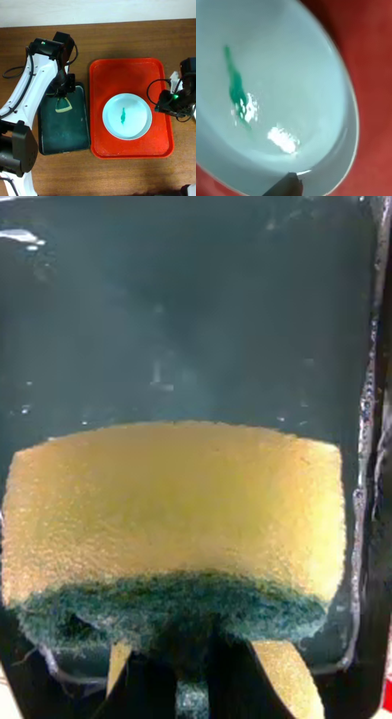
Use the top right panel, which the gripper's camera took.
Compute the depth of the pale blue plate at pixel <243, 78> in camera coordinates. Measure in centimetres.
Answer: 21.0
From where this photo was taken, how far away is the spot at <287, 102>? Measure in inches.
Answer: 7.8
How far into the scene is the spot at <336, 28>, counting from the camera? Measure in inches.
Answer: 6.1
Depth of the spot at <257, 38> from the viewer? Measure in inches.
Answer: 7.3
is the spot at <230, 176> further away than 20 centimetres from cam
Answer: Yep
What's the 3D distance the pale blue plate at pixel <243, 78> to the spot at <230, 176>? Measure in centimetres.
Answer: 10.1
